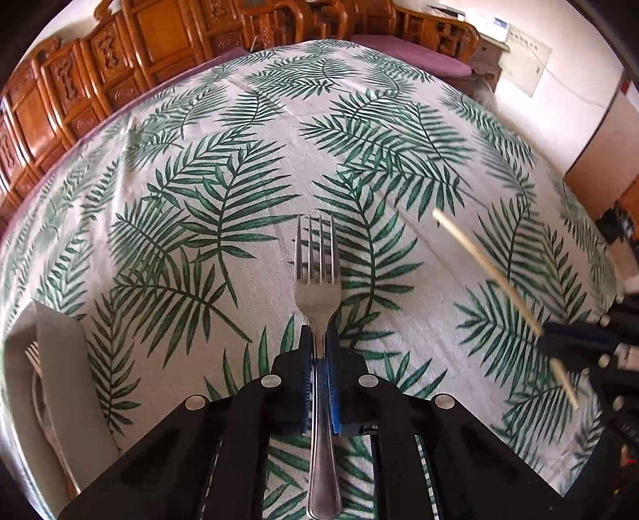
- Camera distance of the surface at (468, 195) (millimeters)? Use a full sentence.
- Along the camera's viewing axis, the surface at (468, 195) is 172 millimeters out.
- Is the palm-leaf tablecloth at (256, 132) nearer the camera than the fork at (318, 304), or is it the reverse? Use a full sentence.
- Of the palm-leaf tablecloth at (256, 132) and the fork at (318, 304), the camera is closer to the fork.
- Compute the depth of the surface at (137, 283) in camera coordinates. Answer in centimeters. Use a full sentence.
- In this image, the depth of the surface at (137, 283) is roughly 14.4 centimeters.
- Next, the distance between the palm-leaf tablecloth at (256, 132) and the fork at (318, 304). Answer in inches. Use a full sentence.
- The Euclidean distance from the palm-leaf tablecloth at (256, 132) to the fork at (318, 304) measures 7.1 inches.
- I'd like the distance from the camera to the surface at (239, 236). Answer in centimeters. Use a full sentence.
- The surface at (239, 236) has a depth from the camera of 15.7 centimeters.
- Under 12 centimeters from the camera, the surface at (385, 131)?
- no
